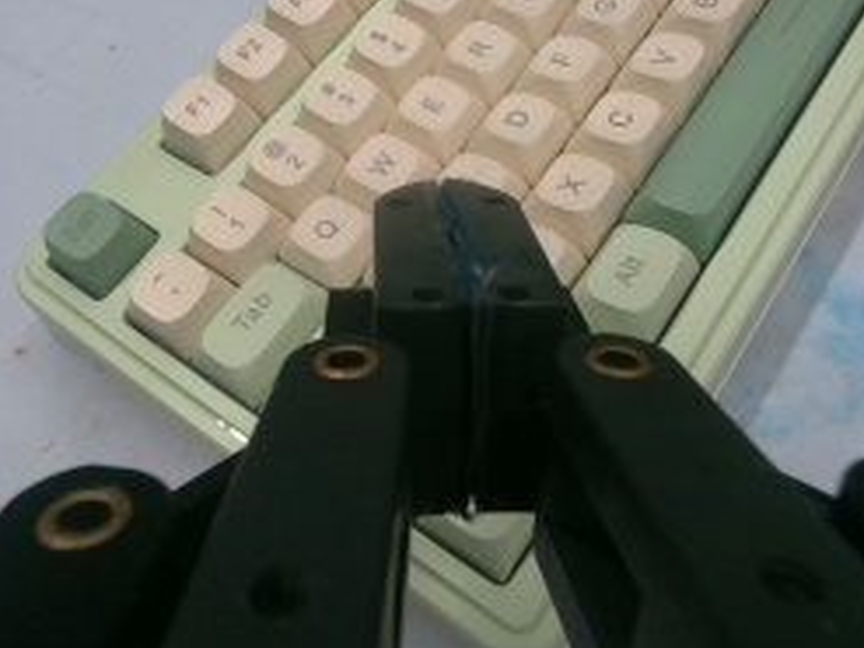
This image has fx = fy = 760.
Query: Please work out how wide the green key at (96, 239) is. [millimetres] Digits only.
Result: 19
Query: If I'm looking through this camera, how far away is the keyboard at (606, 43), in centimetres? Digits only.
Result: 16.9
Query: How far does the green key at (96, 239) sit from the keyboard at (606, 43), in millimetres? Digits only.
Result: 119
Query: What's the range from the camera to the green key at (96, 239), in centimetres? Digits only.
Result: 16.1
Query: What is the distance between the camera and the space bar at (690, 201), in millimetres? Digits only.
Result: 145
